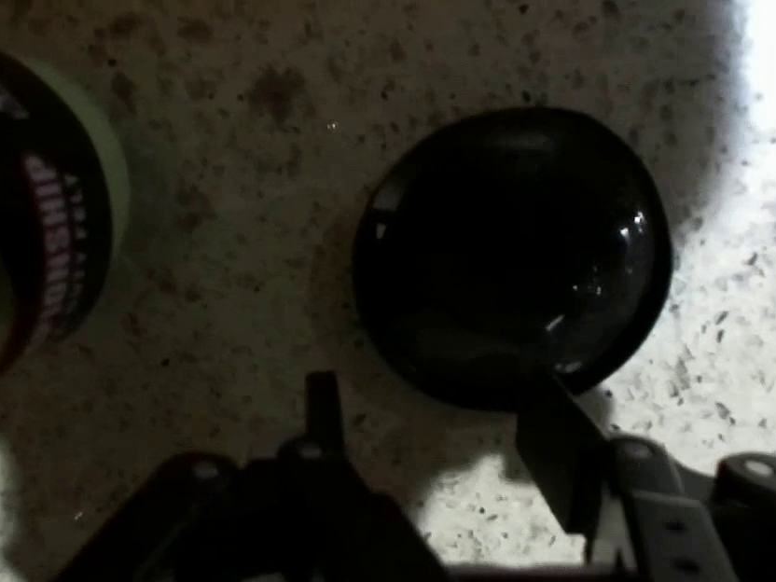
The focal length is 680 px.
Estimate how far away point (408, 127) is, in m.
0.17
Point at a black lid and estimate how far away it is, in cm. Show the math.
Location: (514, 264)
Edges: (356, 298), (665, 218)
Apparent size = √((665 − 356)² + (298 − 218)²) = 319 px
Real size ≈ 7.4 cm
Depth = focal length × real size / apparent size = 680 × 7.4 / 319 = 15.8 cm
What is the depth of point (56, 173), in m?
0.14
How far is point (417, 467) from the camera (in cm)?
20.3
